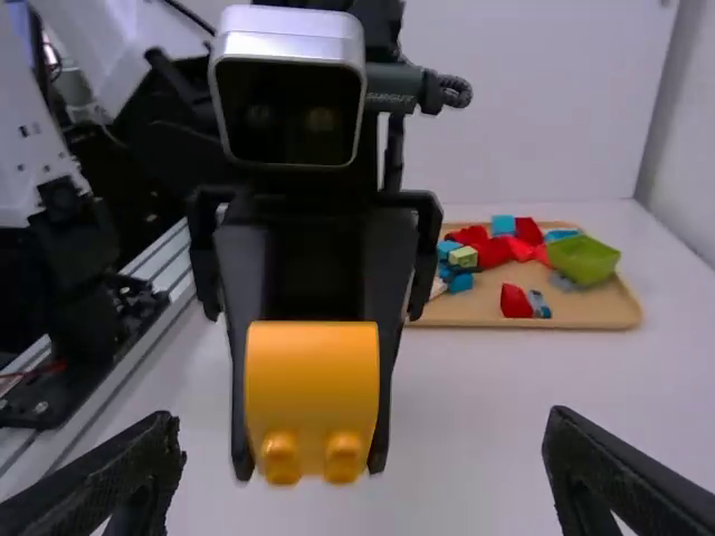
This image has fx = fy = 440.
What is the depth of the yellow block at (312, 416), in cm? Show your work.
True size ≈ 3.9 cm
Edge pixels: (312, 322), (312, 474)
Apparent size = 474 − 322 = 152 px
Distance from the camera = focal length × true size ÷ apparent size = 440 × 3.9 ÷ 152 = 11.3 cm
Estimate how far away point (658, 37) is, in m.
0.66
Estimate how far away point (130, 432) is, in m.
0.08
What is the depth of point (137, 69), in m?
0.24
